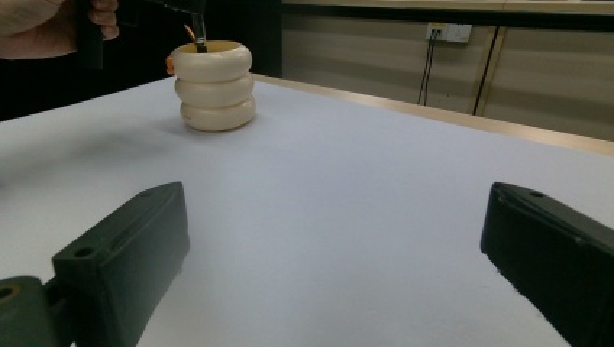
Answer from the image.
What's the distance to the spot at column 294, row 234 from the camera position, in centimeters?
24.8 centimeters
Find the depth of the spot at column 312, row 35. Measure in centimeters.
164.0 centimeters
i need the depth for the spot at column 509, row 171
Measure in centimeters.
32.0 centimeters
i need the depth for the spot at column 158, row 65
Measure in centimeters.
99.1 centimeters
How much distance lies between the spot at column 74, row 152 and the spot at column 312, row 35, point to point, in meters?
1.481 meters
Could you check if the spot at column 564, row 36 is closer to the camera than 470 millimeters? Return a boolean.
false
